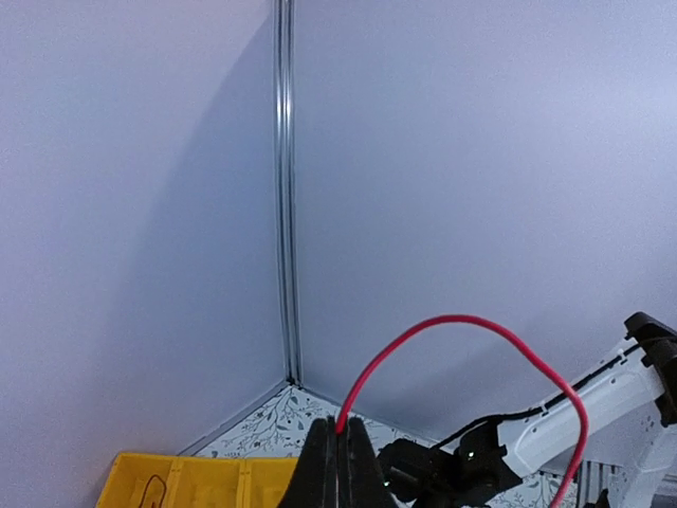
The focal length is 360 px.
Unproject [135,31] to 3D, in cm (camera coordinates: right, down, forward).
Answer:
(-30.2, -33.0, 42.2)

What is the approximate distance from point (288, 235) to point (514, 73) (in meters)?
0.561

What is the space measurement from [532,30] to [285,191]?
1.892 ft

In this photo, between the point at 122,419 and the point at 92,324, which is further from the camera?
the point at 122,419

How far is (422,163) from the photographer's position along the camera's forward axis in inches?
23.87

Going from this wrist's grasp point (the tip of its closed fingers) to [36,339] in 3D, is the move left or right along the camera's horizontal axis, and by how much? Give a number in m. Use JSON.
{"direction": "left", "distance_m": 0.422}

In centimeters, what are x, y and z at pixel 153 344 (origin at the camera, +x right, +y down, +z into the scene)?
(-31.4, 16.6, 55.8)

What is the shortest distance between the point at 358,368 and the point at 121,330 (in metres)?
0.516

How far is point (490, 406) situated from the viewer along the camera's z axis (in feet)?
2.080

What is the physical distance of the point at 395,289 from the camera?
2.286 feet

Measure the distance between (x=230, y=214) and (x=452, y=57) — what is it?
19.39 inches

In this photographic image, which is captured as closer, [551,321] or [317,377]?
[551,321]

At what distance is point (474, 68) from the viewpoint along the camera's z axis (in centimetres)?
51.3

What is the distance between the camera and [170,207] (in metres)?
0.554

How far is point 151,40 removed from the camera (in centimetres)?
45.0

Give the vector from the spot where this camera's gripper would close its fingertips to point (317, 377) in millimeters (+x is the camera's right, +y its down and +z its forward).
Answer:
(-44, 274, 783)

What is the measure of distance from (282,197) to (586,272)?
611 millimetres

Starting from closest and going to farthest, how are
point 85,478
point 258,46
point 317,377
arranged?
point 85,478
point 258,46
point 317,377

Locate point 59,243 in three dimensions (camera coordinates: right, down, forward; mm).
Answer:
(-381, -7, 399)

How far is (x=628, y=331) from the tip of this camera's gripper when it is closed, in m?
0.366

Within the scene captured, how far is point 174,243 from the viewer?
0.570 metres

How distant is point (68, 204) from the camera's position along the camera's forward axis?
403 mm

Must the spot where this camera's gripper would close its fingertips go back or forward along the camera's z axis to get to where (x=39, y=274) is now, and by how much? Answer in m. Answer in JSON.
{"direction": "forward", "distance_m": 0.285}

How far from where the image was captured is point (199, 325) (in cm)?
64.2

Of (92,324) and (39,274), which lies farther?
(92,324)

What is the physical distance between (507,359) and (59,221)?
765 millimetres

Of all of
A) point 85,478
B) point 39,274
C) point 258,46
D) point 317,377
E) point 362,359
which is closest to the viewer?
point 39,274
